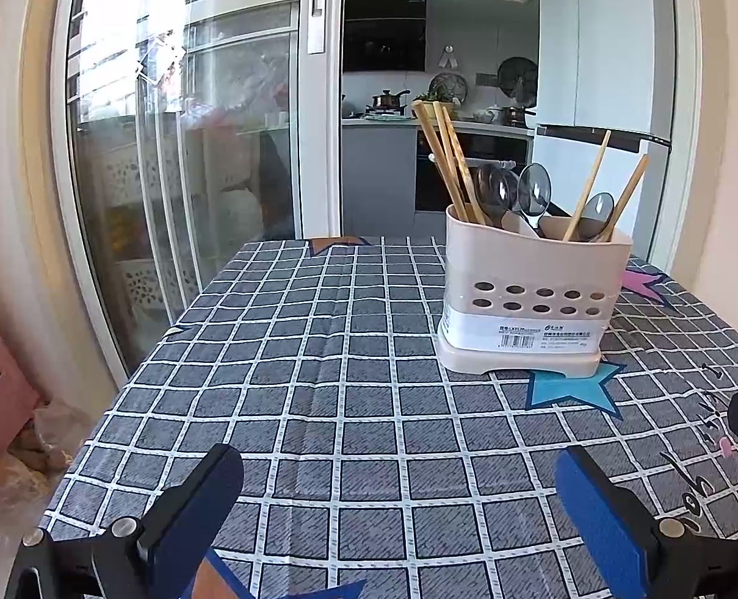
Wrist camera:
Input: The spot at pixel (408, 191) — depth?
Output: 2.008 metres
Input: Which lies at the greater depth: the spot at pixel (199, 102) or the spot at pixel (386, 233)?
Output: The spot at pixel (386, 233)
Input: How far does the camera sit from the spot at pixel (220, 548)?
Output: 0.171 metres
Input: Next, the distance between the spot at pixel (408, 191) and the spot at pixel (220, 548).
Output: 2.001 metres
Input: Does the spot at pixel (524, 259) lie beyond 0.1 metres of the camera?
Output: Yes
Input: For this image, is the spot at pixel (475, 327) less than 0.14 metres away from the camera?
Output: No
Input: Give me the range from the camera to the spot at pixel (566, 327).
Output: 0.288 metres
